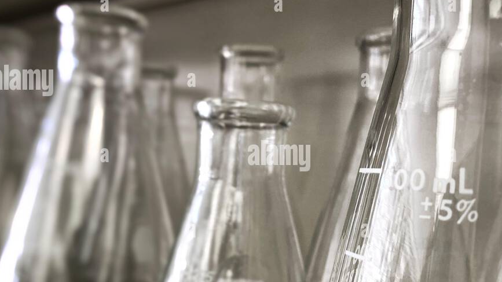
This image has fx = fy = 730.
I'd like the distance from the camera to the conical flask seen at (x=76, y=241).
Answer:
315mm
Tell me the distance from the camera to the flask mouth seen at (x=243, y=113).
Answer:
225mm
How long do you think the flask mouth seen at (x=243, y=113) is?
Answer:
31mm
